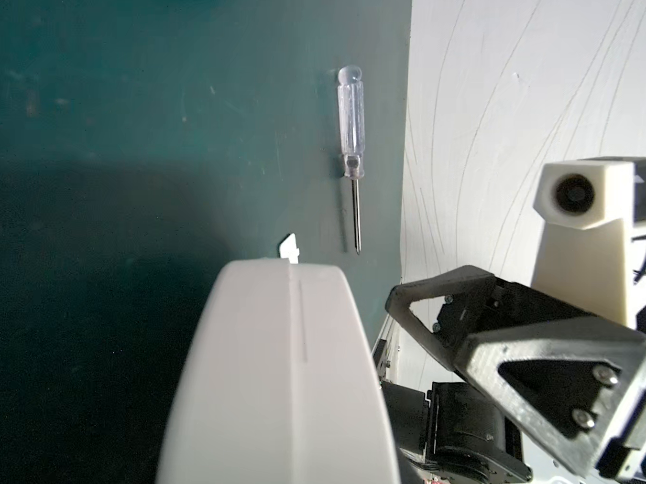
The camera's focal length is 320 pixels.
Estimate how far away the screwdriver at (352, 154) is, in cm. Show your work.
Physical span ≈ 14.1 cm
Edge pixels: (349, 65), (356, 251)
Span in pixels = √((356 - 349)² + (251 - 65)²) = 186 px
Distance = focal length × physical span / span in pixels = 320 × 14.1 / 186 = 24.3 cm
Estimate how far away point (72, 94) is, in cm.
6.9
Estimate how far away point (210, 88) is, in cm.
10.7
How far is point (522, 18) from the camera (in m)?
0.47
